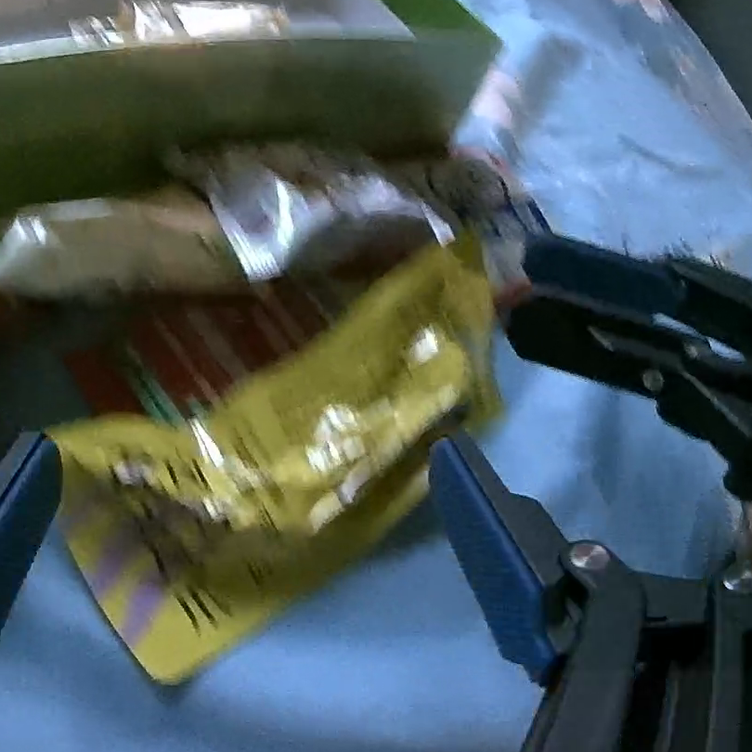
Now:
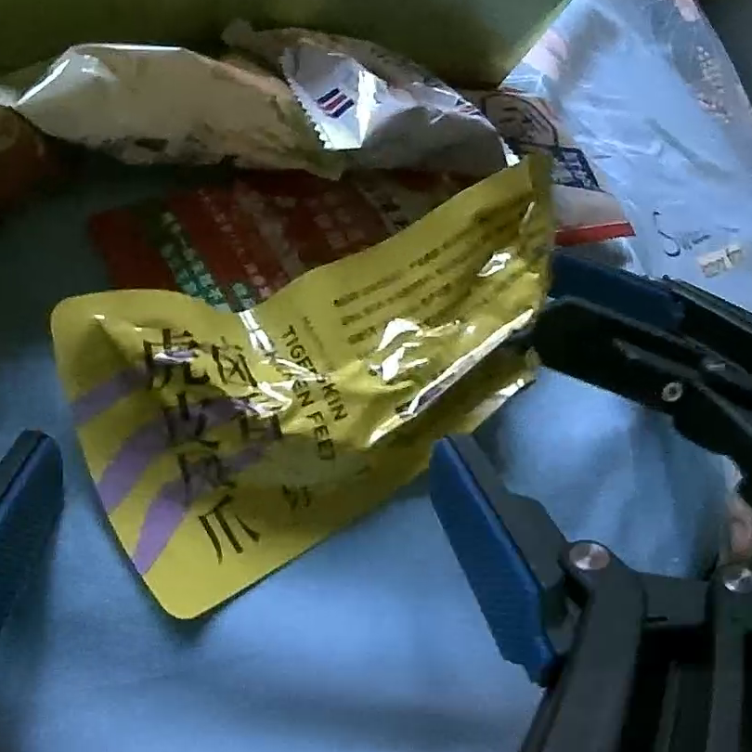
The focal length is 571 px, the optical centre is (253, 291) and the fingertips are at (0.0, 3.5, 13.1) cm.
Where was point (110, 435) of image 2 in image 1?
[93, 541]
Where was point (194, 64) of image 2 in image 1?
[128, 219]
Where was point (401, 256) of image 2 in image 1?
[329, 351]
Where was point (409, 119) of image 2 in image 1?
[330, 226]
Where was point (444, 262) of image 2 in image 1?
[367, 350]
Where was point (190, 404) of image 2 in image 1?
[153, 510]
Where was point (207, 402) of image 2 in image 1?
[166, 508]
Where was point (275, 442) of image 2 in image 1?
[228, 536]
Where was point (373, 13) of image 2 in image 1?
[306, 113]
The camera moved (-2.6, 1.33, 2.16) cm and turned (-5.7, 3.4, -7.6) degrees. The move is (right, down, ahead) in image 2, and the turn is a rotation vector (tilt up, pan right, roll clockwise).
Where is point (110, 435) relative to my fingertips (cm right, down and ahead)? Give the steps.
In image 1: (93, 541)
Lens distortion: too large to triangulate
Depth by eye ≈ 11.4 cm
Right of the camera ≈ -3.0 cm
Down from the camera ≈ 3.0 cm
From the fingertips = (right, down, depth) − fingertips = (-3.0, 3.0, 11.4) − (0.0, 3.5, 13.1) = (-3.0, -0.5, -1.7) cm
Between the fingers? maybe
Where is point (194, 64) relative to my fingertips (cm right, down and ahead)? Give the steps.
In image 1: (128, 219)
Lens distortion: small
With the camera's turn undone = (128, 219) rotated by (5.7, -3.4, 7.6) degrees = (104, 140)
Disparity in x = 104 − 194 = -90 px
Pixels from centre = 104 − 253 = -149 px
Depth = (focal length × move right − pixels from centre × move ahead) ÷ disparity = (571 × (-2.6) − (-149) × 2.16) ÷ (-90) = (-1484.6 − (-321.84)) ÷ (-90) = -1162.76 ÷ (-90) = 12.9 cm
Right of the camera ≈ -1.4 cm
Down from the camera ≈ -5.5 cm
From the fingertips = (right, down, depth) − fingertips = (-1.4, -5.5, 12.9) − (0.0, 3.5, 13.1) = (-1.4, -9.0, -0.2) cm
Between the fingers? no
